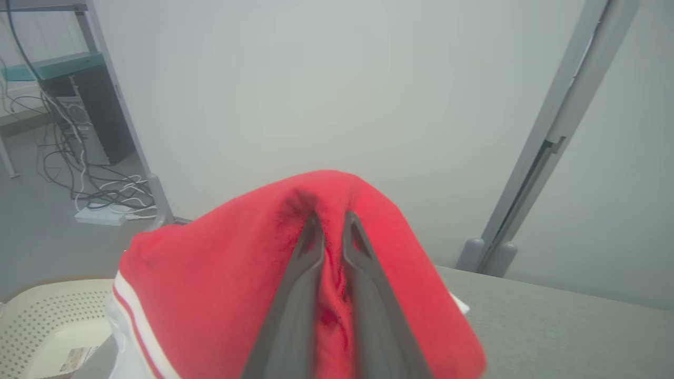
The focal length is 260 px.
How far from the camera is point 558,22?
14.75 inches

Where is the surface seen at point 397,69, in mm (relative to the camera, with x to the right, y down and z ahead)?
(111, -209, 464)

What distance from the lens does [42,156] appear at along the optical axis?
1.126 m

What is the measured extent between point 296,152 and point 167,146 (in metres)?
0.370

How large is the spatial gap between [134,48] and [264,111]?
32.7 cm

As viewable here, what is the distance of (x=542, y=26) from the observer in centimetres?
38.2

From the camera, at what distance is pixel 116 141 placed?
1.217 metres

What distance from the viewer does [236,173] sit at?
2.241 feet

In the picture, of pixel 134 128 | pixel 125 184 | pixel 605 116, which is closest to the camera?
pixel 605 116

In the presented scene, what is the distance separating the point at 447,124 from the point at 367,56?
0.195 meters

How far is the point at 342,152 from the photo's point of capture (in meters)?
0.575

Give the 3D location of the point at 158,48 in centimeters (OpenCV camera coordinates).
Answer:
(-38.0, -29.9, 54.8)

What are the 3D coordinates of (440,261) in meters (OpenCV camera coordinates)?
(0.268, 0.192, 0.664)

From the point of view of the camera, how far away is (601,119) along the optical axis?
16.59 inches

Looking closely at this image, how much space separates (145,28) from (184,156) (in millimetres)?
302

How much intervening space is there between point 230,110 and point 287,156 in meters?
0.163

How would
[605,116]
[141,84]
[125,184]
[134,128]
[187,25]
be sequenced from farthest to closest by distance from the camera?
1. [125,184]
2. [134,128]
3. [141,84]
4. [187,25]
5. [605,116]

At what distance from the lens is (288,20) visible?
18.27 inches

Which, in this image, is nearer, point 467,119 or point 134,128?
point 467,119

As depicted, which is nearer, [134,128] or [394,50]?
[394,50]

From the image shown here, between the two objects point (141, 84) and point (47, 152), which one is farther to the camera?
point (47, 152)

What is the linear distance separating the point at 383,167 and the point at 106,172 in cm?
131.7

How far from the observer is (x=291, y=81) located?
521 mm
